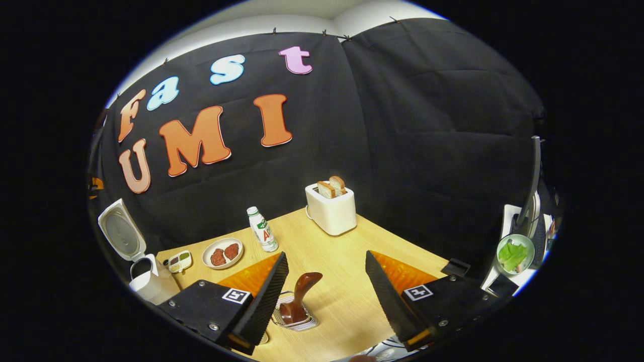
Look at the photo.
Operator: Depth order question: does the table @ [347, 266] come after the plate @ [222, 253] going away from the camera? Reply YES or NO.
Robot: NO.
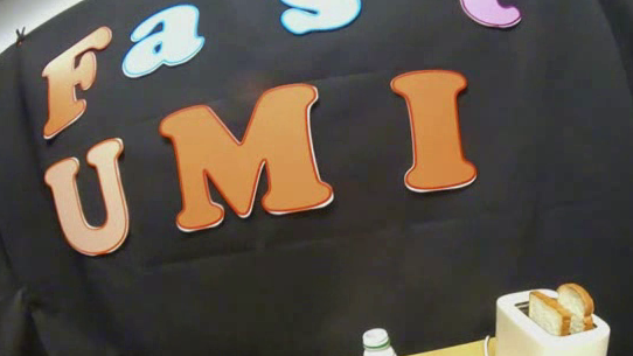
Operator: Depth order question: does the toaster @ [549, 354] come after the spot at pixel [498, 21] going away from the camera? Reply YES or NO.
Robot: NO.
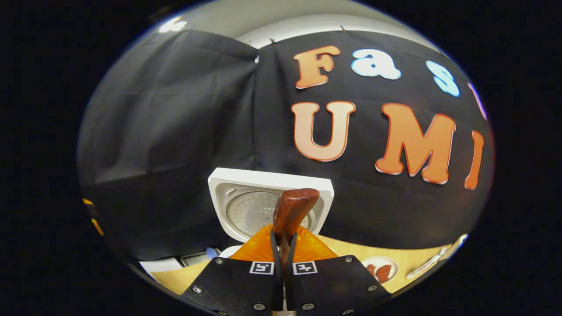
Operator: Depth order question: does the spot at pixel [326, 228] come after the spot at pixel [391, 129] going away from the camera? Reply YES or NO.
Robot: YES.
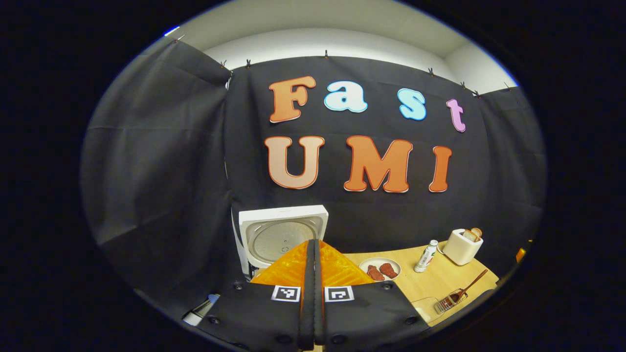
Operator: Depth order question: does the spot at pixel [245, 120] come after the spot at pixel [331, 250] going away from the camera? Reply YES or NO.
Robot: YES.
